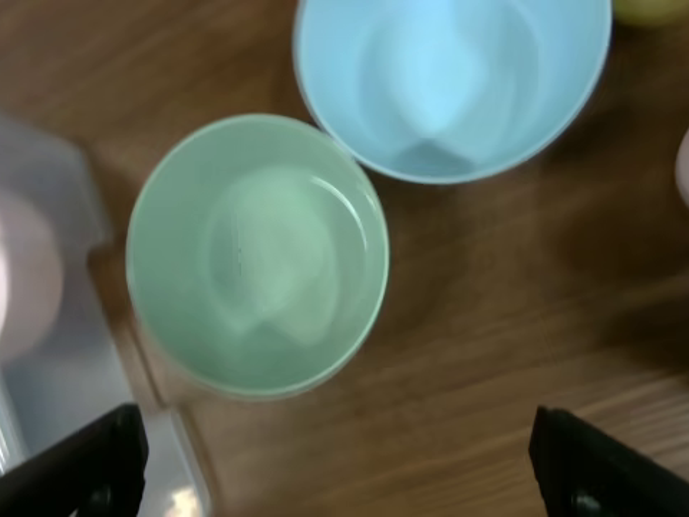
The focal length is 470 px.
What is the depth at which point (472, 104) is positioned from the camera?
0.223m

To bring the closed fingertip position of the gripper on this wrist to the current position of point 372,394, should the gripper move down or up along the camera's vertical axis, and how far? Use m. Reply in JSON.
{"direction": "down", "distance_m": 0.034}

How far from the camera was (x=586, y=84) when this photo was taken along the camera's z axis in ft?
0.558

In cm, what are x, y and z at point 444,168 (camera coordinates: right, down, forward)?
(4.7, -4.2, 21.9)

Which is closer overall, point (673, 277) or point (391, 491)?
point (673, 277)

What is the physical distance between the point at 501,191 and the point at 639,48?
0.088 m

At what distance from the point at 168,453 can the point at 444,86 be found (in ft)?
0.794

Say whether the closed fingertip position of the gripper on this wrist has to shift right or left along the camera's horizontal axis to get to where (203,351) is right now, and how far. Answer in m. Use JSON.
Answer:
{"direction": "left", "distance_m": 0.068}

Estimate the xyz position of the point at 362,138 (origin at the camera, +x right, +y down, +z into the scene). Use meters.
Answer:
(0.008, -0.055, 0.215)

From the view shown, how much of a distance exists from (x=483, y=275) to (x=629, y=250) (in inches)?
2.58

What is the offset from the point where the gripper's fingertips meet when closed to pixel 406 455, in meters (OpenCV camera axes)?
(0.030, 0.063, 0.135)

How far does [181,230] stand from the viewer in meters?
0.232

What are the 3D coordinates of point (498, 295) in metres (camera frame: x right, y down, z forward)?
(0.074, 0.017, 0.221)

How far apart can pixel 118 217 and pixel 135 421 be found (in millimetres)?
205

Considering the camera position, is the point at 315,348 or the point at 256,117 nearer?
the point at 256,117

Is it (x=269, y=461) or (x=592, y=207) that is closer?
(x=592, y=207)

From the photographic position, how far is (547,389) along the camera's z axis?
0.708 feet

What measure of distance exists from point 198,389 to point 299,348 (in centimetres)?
6.4

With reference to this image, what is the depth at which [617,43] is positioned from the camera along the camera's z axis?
21.0 cm

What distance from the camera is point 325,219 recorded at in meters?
0.238

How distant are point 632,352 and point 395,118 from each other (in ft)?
0.510

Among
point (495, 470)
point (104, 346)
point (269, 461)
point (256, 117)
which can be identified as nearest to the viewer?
point (256, 117)

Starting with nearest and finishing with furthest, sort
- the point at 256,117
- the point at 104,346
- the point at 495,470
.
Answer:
the point at 256,117
the point at 495,470
the point at 104,346

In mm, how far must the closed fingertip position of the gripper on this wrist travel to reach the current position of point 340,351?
109

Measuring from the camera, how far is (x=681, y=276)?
20.4cm

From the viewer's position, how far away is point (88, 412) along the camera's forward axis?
0.269 metres

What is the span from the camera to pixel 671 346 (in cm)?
20.5
